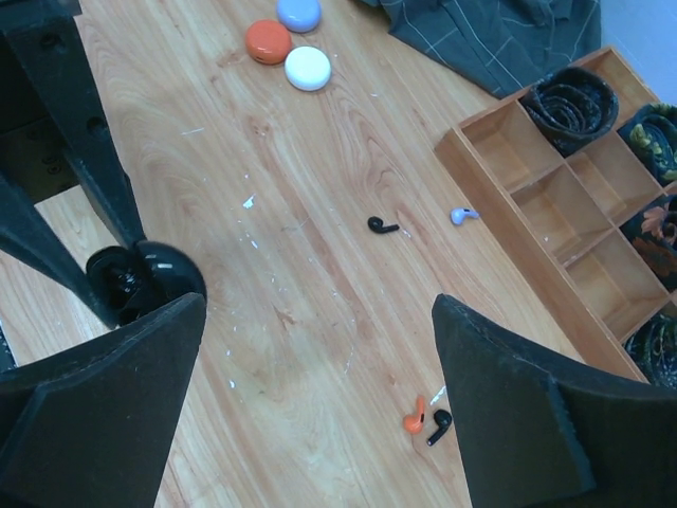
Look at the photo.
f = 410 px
How far is it from point (32, 212) over to point (146, 97)?
A: 24 inches B: 12 inches C: 3 inches D: 6 inches
Answer: B
What depth would a depth sensor at the camera report for point (198, 374)?
A: 14 inches B: 29 inches
Answer: A
How far from the camera would you say point (380, 485) is?
A: 20 inches B: 14 inches C: 9 inches
Answer: B
Ranking point (545, 300) and point (32, 212) by distance from the camera, which comes out farther?
A: point (545, 300) B: point (32, 212)
Answer: A
What's the camera's distance to point (490, 345)?
A: 2 inches B: 4 inches C: 17 inches D: 8 inches
Answer: B
how about point (146, 97), is it farther than 10 inches from the camera
A: No B: Yes
Answer: B
